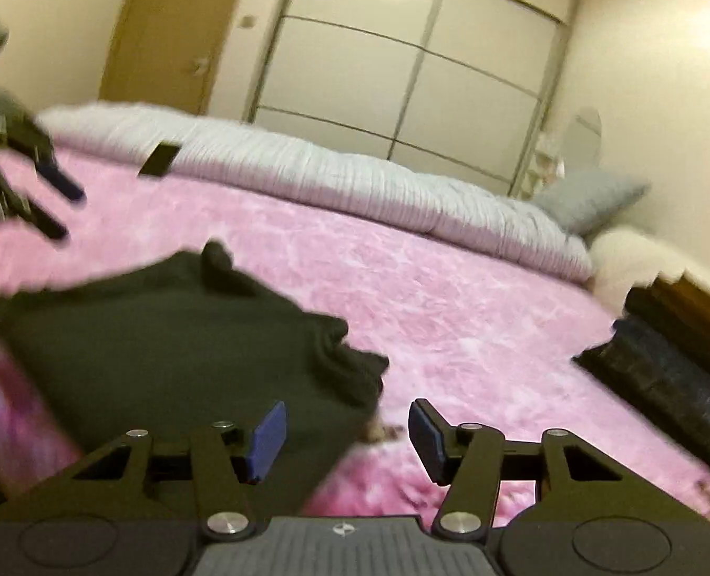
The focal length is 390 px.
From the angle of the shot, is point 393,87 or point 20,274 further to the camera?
point 393,87

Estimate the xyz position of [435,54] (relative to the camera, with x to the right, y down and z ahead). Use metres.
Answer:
(0.473, -1.374, 1.969)

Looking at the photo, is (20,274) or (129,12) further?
(129,12)

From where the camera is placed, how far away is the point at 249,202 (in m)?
0.920

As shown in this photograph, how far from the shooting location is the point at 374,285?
0.650 meters

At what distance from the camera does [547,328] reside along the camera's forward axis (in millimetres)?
706

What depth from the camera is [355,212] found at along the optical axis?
41.56 inches

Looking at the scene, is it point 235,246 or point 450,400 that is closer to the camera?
point 450,400

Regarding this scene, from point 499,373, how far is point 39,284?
23.17 inches

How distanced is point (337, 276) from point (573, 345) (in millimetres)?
463

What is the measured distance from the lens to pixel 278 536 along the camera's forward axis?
50mm

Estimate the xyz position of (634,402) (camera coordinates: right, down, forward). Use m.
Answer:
(0.427, 0.164, 0.467)

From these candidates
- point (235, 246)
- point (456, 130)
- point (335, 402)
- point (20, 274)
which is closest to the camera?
point (335, 402)

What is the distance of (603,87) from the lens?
5.031 ft

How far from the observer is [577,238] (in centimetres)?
108.2

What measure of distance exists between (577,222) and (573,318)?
0.435 m

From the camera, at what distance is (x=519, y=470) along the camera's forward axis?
8.2cm

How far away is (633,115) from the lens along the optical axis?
1303 mm

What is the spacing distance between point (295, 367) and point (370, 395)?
0.204 feet

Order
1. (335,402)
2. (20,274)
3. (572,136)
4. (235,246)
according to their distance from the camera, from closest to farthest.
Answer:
1. (335,402)
2. (20,274)
3. (235,246)
4. (572,136)

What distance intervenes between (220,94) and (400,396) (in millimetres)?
2383

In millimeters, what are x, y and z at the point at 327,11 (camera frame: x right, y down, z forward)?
(-151, -1655, 1905)

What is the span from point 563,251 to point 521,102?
1453 mm
